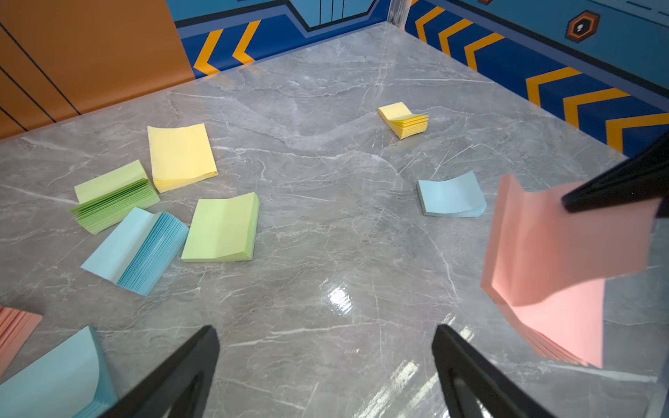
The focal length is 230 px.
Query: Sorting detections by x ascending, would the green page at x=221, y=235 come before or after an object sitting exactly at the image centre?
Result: before
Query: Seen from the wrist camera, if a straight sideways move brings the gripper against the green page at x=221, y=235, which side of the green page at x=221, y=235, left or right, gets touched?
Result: right
